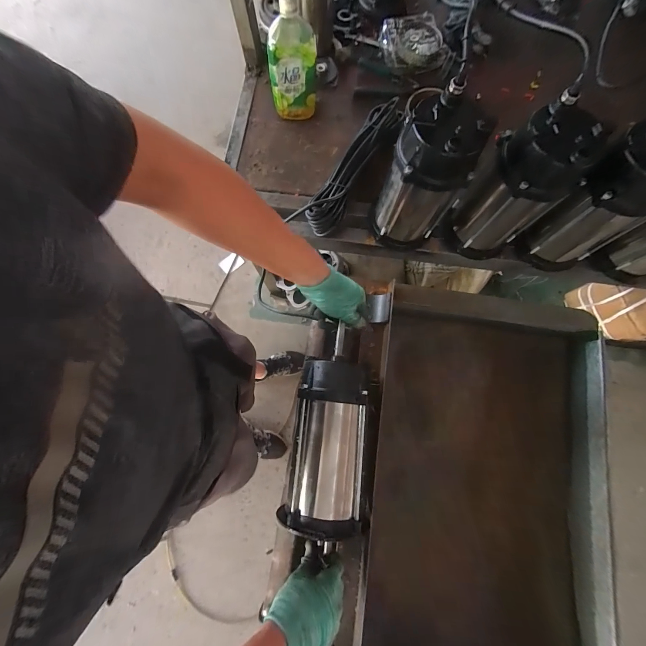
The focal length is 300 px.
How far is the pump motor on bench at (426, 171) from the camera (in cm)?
54.1
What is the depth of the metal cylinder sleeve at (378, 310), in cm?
61.1
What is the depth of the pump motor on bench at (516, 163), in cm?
53.5
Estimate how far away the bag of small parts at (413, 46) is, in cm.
76.4
